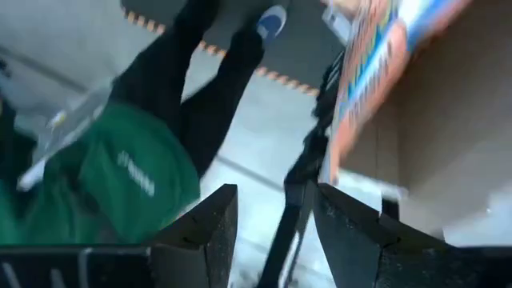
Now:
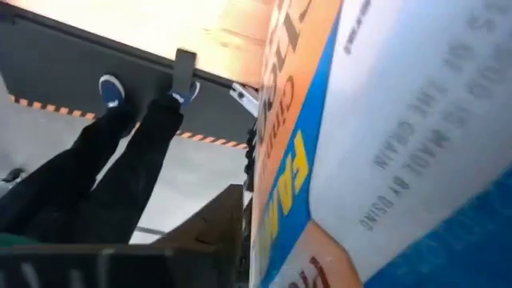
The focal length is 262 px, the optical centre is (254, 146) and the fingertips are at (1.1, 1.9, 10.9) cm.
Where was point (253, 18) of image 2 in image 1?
out of view
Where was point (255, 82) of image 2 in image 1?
[350, 6]
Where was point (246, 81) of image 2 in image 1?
[342, 3]
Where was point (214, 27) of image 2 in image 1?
out of view
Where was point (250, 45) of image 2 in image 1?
out of view
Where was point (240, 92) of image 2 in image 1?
[333, 14]
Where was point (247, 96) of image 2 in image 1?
[341, 17]
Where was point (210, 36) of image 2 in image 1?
out of view
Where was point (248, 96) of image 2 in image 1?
[342, 17]
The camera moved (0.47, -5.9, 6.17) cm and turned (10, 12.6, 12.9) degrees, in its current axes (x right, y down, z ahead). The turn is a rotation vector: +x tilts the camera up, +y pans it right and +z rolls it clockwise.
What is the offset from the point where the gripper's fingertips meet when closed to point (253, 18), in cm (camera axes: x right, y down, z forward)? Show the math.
Same point in image 1: out of view, so can't triangulate
Estimated depth ≈ 30.5 cm
Right of the camera = (x - centre x) × depth / focal length = (253 - 254) × 30.5 / 262 = -0.1 cm
Down from the camera = (y - centre y) × depth / focal length = (18 - 146) × 30.5 / 262 = -14.9 cm
From the fingertips = (right, down, depth) - fingertips = (-0.1, -14.9, 30.5) - (1.1, 1.9, 10.9) = (-1.2, -16.8, 19.6) cm
If I closed now, would that point be between the fingertips? no
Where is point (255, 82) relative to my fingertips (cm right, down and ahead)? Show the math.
Same point in image 1: (350, 6)
Lens distortion: small
Corrected for the turn = (350, 6) rotated by (-10, -12.6, -12.9) degrees = (260, 55)
Disparity in y = 55 - 82 = -27 px
Pixels from centre = 55 - 146 = -91 px
Depth = (focal length × move down - pixels from centre × move ahead) / disparity = (262 × (-5.9) - (-91) × 6.17) / (-27) = (-1545.8 - (-561.47)) / (-27) = -984.33 / (-27) = 36.5 cm
Right of the camera = (x - centre x) × depth / focal length = (255 - 254) × 36.5 / 262 = 0.1 cm
Down from the camera = (y - centre y) × depth / focal length = (82 - 146) × 36.5 / 262 = -8.9 cm
From the fingertips = (right, down, depth) - fingertips = (0.1, -8.9, 36.5) - (1.1, 1.9, 10.9) = (-1.0, -10.8, 25.6) cm
If I closed now, would that point be between the fingertips? no
